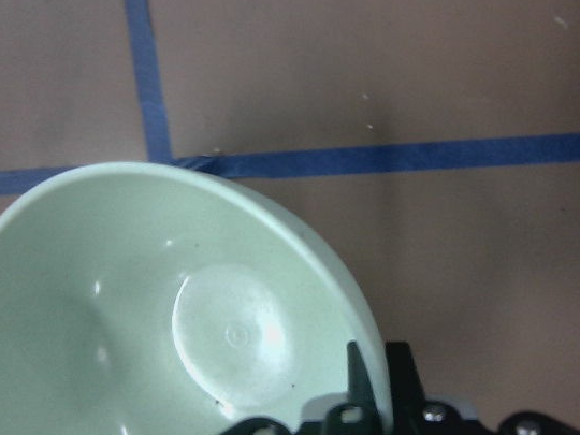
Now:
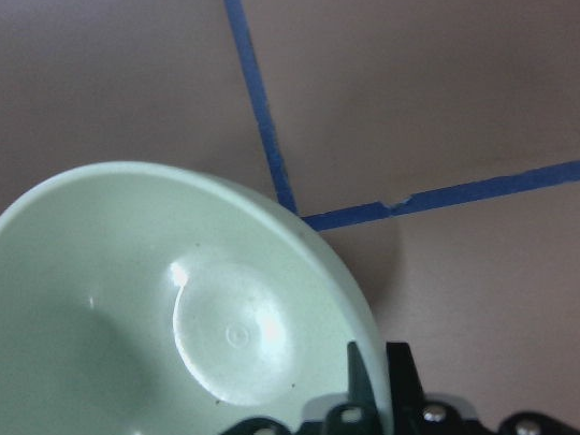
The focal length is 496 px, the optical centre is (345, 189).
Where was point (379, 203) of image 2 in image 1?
out of view
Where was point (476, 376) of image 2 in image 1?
out of view
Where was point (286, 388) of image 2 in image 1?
moved
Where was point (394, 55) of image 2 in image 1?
out of view
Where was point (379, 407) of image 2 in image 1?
on the gripper
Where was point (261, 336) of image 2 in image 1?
moved
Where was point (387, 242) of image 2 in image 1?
out of view
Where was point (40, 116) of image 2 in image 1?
out of view
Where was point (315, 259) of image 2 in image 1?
moved
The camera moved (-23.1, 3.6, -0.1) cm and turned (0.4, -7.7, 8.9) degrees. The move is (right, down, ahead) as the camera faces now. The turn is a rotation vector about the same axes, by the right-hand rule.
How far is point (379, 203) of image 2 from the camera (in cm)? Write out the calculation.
Match in image 1: out of view, so can't triangulate
Depth by eye ≈ 26.7 cm
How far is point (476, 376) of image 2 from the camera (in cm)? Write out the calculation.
Match in image 1: out of view, so can't triangulate
Depth by eye ≈ 27.0 cm
